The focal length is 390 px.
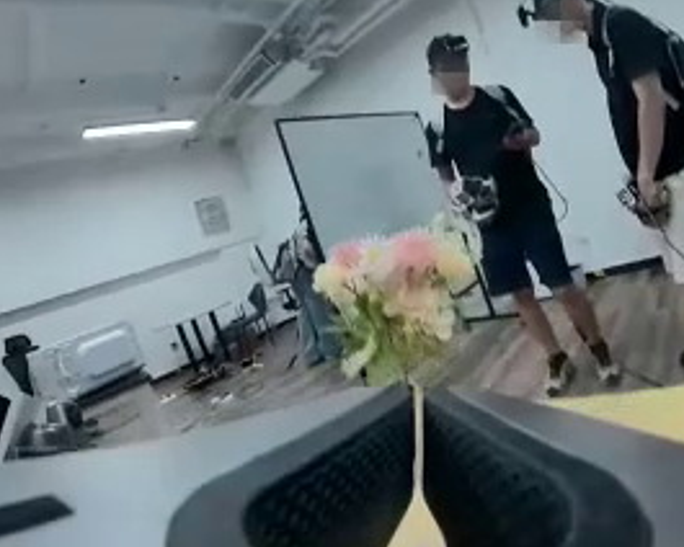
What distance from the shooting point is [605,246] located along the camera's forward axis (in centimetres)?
268.5

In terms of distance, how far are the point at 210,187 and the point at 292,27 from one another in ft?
10.69

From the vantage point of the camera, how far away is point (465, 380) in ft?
7.57

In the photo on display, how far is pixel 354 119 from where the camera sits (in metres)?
2.26

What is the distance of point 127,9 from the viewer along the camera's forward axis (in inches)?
108.86

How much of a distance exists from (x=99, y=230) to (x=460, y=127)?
5321 mm

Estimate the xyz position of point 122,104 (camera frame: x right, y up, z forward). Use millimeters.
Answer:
(-2893, 2028, 4520)

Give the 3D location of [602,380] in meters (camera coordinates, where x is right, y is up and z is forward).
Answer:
(1.218, -0.567, 1.634)

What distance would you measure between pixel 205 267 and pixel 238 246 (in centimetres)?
65.1

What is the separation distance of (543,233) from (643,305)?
120.3 centimetres

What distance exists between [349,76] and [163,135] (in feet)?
10.14

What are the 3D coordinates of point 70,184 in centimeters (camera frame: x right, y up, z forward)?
(-378.7, 106.9, 495.0)

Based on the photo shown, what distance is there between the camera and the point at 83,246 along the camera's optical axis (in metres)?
5.06

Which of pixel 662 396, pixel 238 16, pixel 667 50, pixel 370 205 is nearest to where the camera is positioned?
pixel 662 396

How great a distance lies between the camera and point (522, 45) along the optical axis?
2583 millimetres

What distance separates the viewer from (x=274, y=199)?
590.6cm

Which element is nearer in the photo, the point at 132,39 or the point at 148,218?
the point at 132,39

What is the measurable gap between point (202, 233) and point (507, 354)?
196.92 inches

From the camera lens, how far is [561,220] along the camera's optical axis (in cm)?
288.5

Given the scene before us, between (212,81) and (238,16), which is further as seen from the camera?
(212,81)

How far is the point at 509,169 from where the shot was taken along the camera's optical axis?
4.989 ft

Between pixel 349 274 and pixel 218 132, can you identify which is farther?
pixel 218 132

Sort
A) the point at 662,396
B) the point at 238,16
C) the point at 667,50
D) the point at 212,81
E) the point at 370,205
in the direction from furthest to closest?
1. the point at 212,81
2. the point at 238,16
3. the point at 370,205
4. the point at 667,50
5. the point at 662,396
